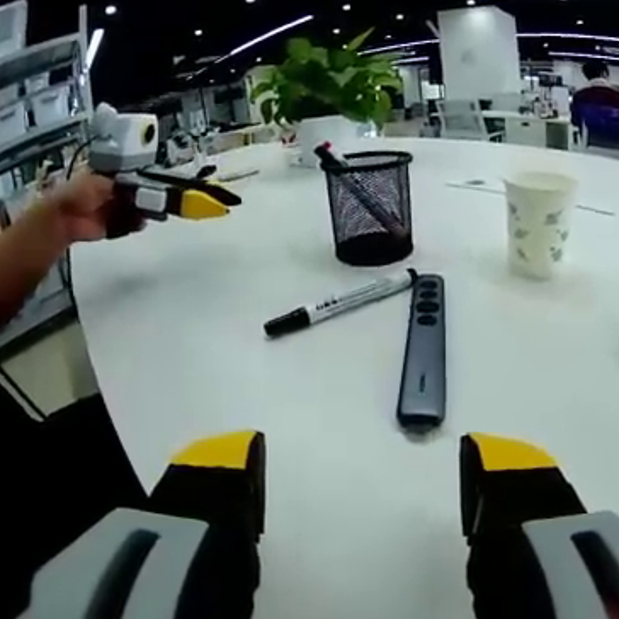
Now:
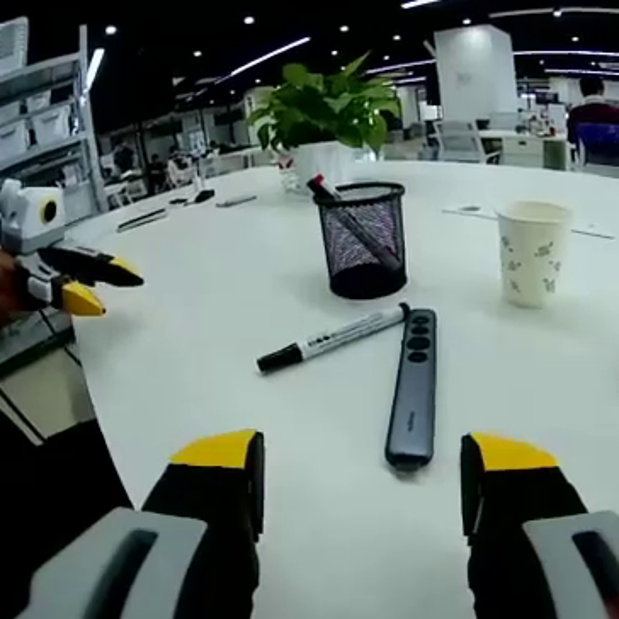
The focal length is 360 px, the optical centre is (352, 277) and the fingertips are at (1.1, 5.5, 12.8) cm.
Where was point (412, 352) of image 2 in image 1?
[422, 315]
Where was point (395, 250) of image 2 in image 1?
[401, 218]
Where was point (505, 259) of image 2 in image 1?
[512, 227]
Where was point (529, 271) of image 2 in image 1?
[536, 239]
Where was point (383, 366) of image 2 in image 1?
[392, 329]
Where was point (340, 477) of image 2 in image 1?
[349, 441]
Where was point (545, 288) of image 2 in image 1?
[551, 256]
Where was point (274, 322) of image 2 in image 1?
[279, 288]
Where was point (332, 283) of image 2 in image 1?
[338, 250]
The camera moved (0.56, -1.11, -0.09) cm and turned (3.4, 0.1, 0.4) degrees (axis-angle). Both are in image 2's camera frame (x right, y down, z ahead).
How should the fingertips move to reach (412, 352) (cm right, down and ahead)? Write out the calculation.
Same point in image 1: (422, 315)
Lens distortion: too large to triangulate
Depth by eye: about 23.9 cm
Right of the camera: about 4.1 cm
Down from the camera: about 5.2 cm
From the fingertips = (right, down, depth) - fingertips = (4.1, 5.2, 23.9) - (1.1, 5.5, 12.8) = (3.0, -0.3, 11.1) cm
Between the fingers? no
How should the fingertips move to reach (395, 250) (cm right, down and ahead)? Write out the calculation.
Same point in image 1: (401, 218)
Lens distortion: too large to triangulate
Depth by eye: about 33.8 cm
Right of the camera = (x - centre x) * depth / focal length = (395 - 352) * 33.8 / 360 = 4.0 cm
Down from the camera = (y - centre y) * depth / focal length = (250 - 277) * 33.8 / 360 = -2.5 cm
From the fingertips = (right, down, depth) - fingertips = (4.0, -2.5, 33.8) - (1.1, 5.5, 12.8) = (2.9, -8.0, 21.0) cm
Between the fingers? no
